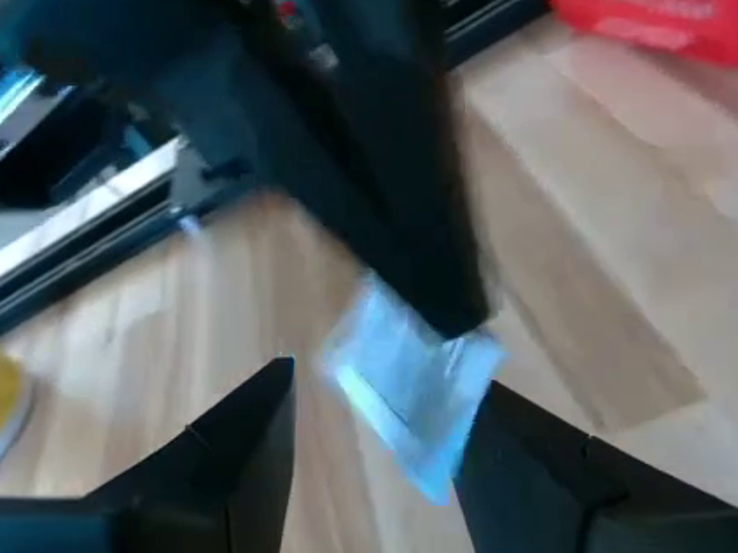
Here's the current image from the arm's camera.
How far must you still advance to be level with the red perforated plastic basket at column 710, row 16? Give it in mm. Leave out the unit.
203
In the image from the wrist camera, what shift lines the gripper up on the red perforated plastic basket? Give it in mm.
right by 174 and up by 89
